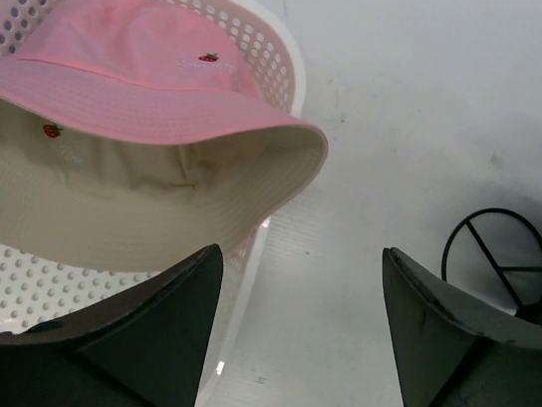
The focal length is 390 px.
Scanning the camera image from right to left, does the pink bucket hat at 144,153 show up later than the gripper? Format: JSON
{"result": "yes"}
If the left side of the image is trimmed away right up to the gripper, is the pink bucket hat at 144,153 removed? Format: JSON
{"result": "yes"}
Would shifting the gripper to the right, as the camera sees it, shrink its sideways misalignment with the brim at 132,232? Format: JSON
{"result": "no"}
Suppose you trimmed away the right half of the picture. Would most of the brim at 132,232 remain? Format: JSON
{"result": "yes"}
